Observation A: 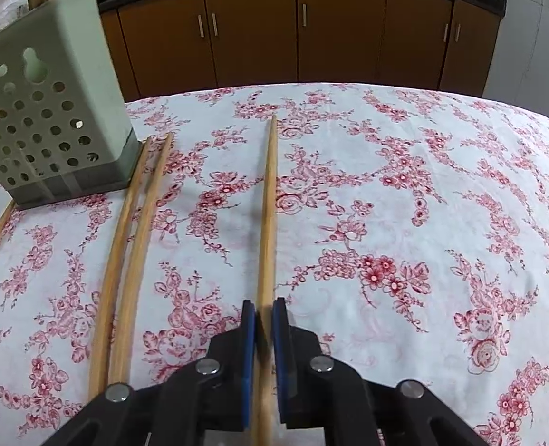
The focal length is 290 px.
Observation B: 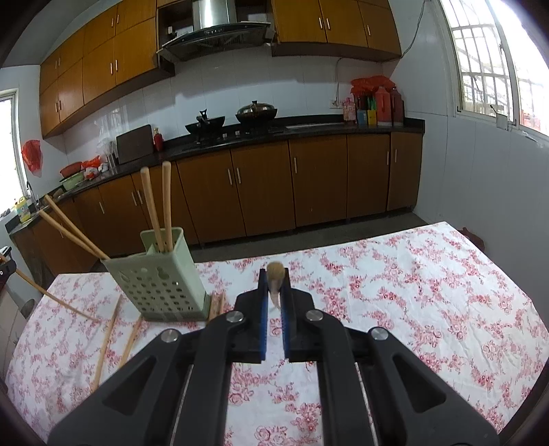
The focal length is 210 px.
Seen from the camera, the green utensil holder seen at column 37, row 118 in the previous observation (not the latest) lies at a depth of 135 mm.
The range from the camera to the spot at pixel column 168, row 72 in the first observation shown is 1167 mm.
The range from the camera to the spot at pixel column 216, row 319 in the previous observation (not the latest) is 130 mm.
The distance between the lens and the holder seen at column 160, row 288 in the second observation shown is 263 mm.
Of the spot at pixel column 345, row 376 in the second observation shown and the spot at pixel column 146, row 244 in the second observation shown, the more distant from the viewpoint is the spot at pixel column 146, row 244 in the second observation shown.
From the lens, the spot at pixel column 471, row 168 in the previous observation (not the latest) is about 206 mm away.
